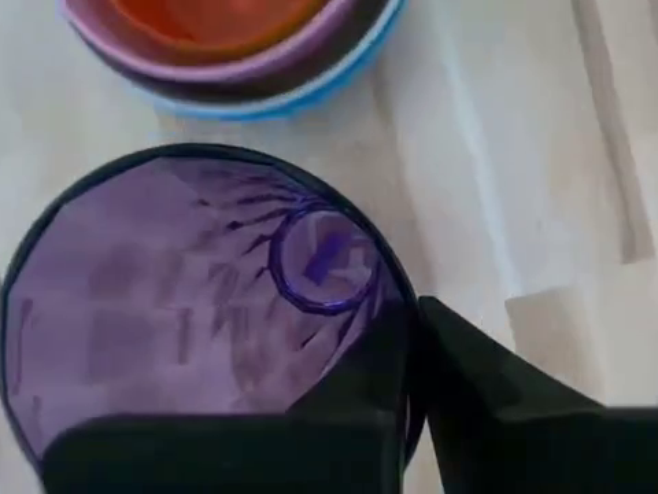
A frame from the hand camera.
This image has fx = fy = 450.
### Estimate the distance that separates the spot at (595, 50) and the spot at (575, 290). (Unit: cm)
My estimate is 13.4 cm.

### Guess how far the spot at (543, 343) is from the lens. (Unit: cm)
Looks like 24.4 cm.

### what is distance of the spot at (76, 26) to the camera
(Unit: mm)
It's about 200 mm away.

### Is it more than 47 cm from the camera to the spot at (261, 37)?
No

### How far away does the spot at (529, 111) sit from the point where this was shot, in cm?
Around 23.8 cm.

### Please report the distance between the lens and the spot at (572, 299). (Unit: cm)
It's about 24.0 cm away.

